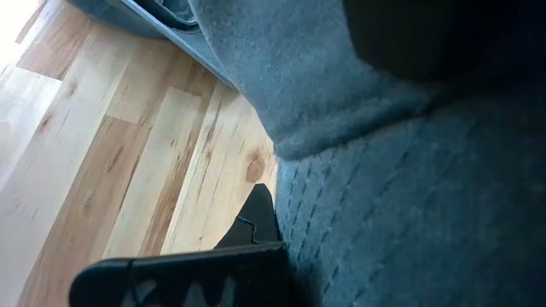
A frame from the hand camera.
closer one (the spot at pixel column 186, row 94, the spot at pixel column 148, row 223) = spot at pixel column 148, row 223
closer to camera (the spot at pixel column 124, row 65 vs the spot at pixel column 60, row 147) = spot at pixel column 60, row 147
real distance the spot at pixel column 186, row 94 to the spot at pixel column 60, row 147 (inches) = 4.8
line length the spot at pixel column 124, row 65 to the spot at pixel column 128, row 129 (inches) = 2.7
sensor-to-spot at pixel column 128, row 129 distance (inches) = 10.3
